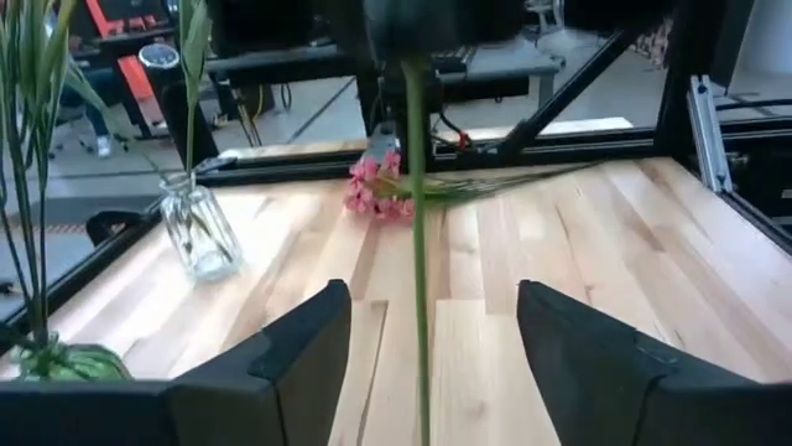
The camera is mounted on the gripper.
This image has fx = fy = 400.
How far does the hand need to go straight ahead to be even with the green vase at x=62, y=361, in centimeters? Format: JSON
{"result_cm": 12.4}
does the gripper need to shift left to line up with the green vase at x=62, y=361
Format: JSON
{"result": true}
